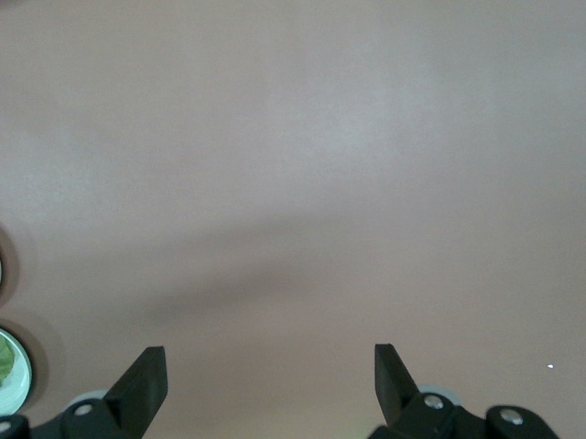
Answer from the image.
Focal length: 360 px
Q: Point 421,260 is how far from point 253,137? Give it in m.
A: 0.361 m
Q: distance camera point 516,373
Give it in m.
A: 0.652 m
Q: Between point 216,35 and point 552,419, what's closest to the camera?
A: Point 216,35
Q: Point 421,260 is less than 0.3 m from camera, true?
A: No
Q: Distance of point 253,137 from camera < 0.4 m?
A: No
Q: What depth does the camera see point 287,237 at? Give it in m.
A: 0.619 m
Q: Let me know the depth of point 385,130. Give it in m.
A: 0.587 m
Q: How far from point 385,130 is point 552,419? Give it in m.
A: 0.629 m
